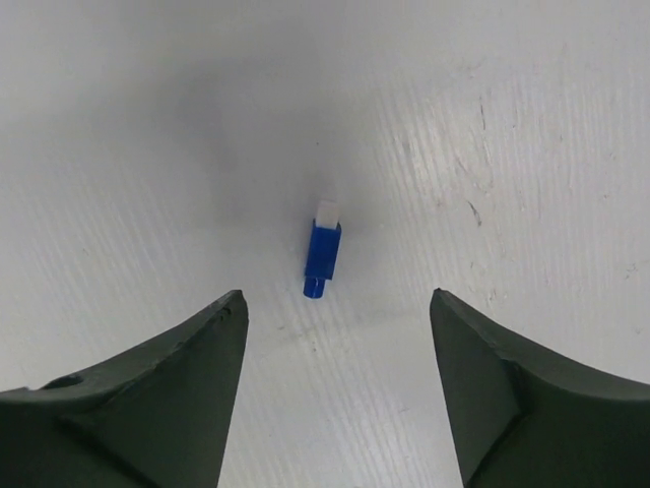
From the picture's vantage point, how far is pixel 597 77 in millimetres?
179

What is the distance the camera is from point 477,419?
0.097 metres

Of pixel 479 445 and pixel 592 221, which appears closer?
pixel 479 445

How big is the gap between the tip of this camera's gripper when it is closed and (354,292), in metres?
0.057

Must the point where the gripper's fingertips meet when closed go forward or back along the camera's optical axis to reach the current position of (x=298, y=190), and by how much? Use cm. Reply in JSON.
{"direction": "forward", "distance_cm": 4.1}

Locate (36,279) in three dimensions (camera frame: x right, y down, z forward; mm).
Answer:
(-128, 16, 198)

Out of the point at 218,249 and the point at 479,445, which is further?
the point at 218,249

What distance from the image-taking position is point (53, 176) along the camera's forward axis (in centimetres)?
18.5

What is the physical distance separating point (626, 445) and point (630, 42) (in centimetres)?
18.9

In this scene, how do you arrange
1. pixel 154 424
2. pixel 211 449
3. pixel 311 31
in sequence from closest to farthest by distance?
1. pixel 154 424
2. pixel 211 449
3. pixel 311 31

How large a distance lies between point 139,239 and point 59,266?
3.8cm

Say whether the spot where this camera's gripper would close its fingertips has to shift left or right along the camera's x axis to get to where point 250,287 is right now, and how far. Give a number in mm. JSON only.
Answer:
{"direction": "left", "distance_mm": 39}

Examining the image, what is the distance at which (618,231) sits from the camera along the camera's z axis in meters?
0.201

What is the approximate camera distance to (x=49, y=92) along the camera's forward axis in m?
0.175

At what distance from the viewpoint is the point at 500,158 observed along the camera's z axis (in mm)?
188

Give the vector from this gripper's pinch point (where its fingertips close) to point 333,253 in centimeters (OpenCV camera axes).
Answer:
(-0.1, -1.5, 4.3)

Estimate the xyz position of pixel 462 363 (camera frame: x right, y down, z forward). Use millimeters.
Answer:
(35, 30, 109)

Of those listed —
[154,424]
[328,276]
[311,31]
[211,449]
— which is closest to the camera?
[154,424]

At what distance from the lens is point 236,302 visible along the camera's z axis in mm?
137

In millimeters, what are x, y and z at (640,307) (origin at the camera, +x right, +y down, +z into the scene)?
(160, 32, 214)

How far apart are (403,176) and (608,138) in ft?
0.304

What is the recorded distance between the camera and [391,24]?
171 millimetres

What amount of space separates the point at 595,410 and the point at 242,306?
111mm

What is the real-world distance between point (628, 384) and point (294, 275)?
0.144 m

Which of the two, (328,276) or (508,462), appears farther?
(328,276)

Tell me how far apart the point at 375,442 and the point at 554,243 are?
13.8 centimetres

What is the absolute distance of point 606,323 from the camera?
21.6 cm
